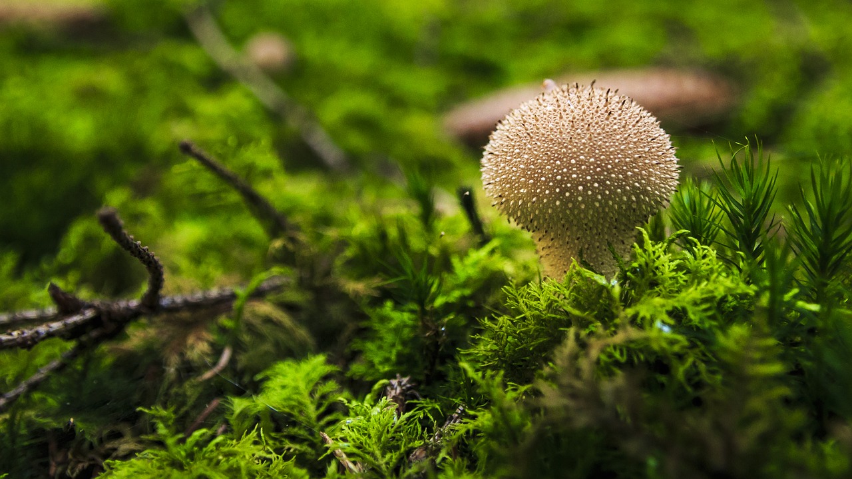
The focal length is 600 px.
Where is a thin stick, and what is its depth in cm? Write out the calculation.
Pixel: (243, 191)
Edges: (184, 140), (291, 234)
Size in the image = sqrt((291 - 184)^2 + (234 - 140)^2) = 142 px
True size: about 3.2 cm
Distance from the camera = focal length * true size / size in the image = 600 * 3.2 / 142 = 13.5 cm
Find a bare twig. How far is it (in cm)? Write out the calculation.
Pixel: (216, 296)
Edges: (131, 304), (288, 281)
Size in the image = sqrt((288 - 131)^2 + (304 - 281)^2) = 159 px
True size: about 3.3 cm
Distance from the camera = focal length * true size / size in the image = 600 * 3.3 / 159 = 12.5 cm
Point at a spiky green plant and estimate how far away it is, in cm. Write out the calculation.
Pixel: (746, 200)
Edges: (744, 144), (749, 262)
Size in the image = sqrt((749 - 744)^2 + (262 - 144)^2) = 118 px
True size: about 2.0 cm
Distance from the camera = focal length * true size / size in the image = 600 * 2.0 / 118 = 10.2 cm
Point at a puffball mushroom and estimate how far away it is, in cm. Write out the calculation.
Pixel: (580, 174)
Edges: (484, 148), (669, 198)
Size in the image = sqrt((669 - 484)^2 + (198 - 148)^2) = 192 px
True size: about 3.1 cm
Distance from the camera = focal length * true size / size in the image = 600 * 3.1 / 192 = 9.7 cm
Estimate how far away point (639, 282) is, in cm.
9.1
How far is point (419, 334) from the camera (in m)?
0.108
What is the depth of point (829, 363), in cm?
7.4
